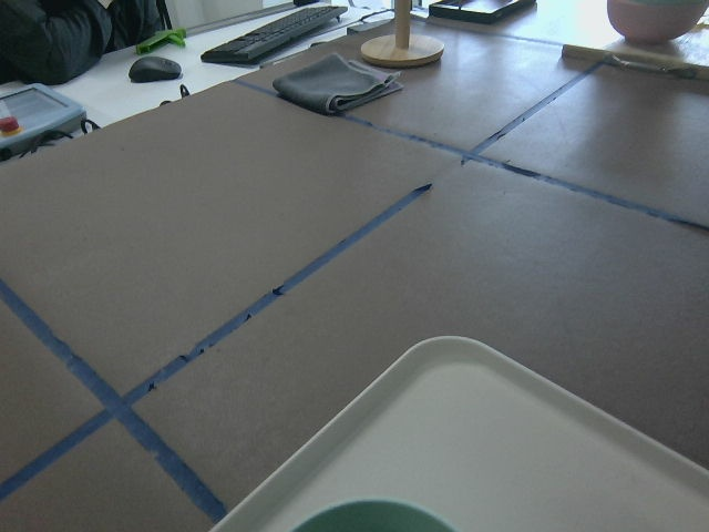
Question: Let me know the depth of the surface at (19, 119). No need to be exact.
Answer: About 33 inches.

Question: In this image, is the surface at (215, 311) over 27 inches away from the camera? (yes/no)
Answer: No.

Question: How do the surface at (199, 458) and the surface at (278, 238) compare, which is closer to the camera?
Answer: The surface at (199, 458).

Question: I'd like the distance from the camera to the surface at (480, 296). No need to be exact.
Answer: About 14 inches.

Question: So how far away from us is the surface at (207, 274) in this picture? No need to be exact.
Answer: About 15 inches.

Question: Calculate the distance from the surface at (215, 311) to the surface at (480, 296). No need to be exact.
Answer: About 7 inches.

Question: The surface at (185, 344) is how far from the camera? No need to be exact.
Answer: About 13 inches.

